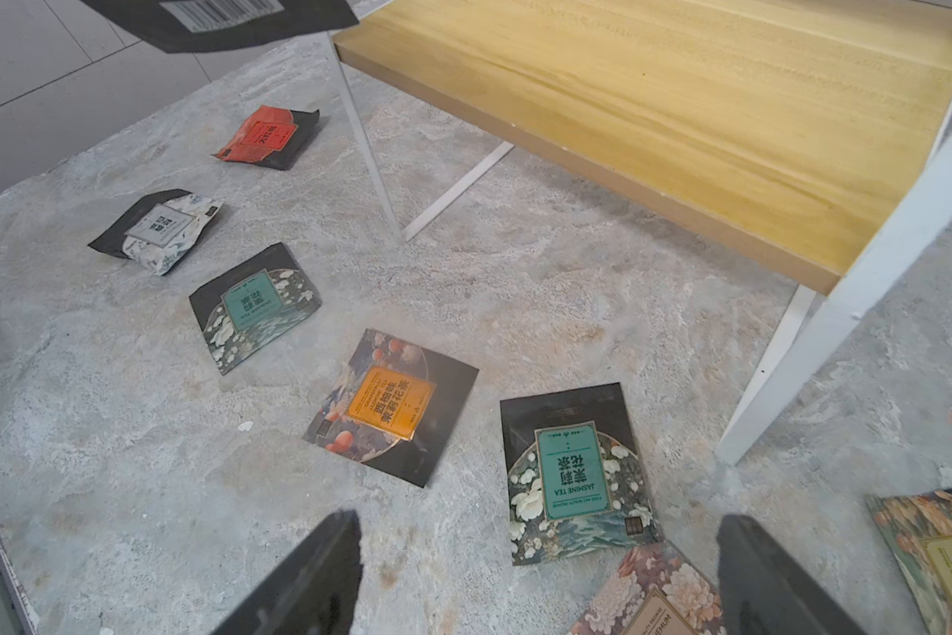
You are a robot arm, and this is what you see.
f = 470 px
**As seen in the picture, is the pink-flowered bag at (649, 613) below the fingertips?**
Yes.

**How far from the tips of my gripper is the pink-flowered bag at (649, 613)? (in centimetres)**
approx 18.9 centimetres

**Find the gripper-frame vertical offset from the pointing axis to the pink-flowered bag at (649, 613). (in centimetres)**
Move the gripper 16.4 centimetres down.

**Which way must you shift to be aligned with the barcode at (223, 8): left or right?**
For the barcode at (223, 8), it's left.

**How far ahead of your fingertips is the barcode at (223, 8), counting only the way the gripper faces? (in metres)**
Approx. 0.144 metres.

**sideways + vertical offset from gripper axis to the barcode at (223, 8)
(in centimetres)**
It's 12.4 centimetres left and 8.9 centimetres up in the gripper's frame.

